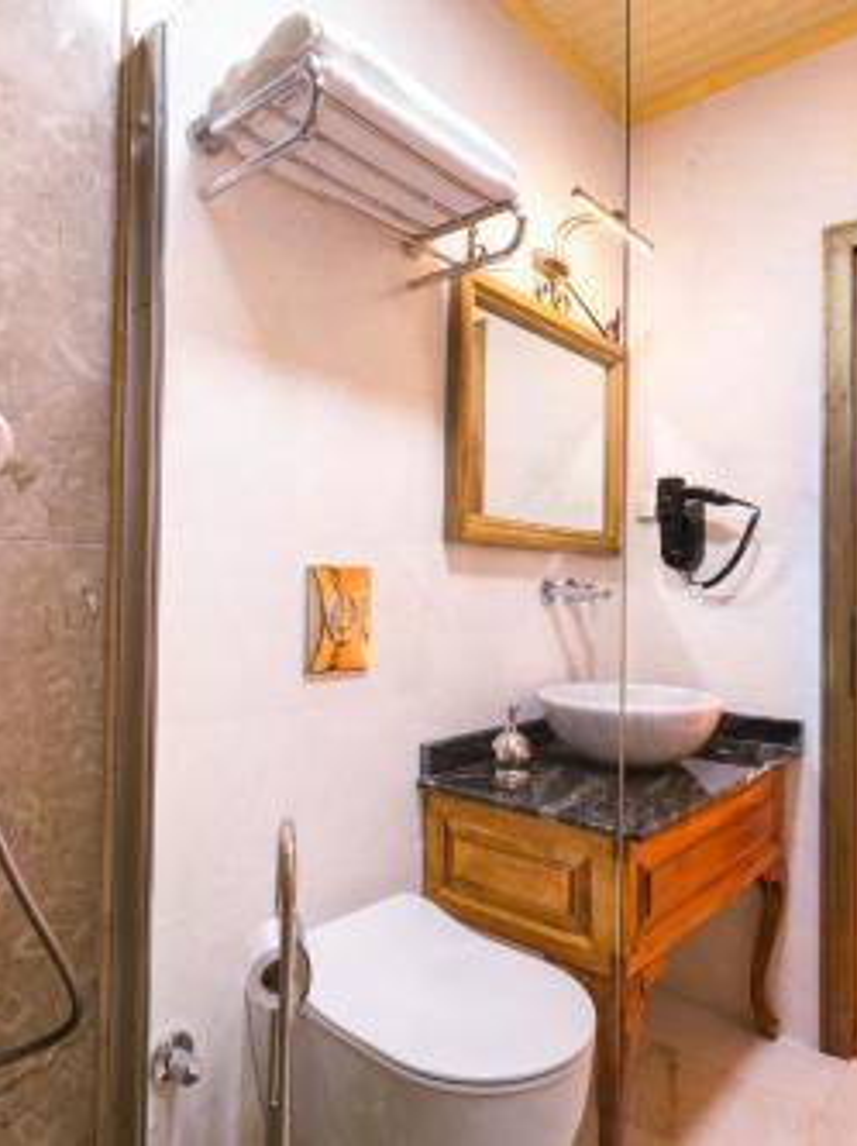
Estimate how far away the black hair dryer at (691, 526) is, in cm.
200.4
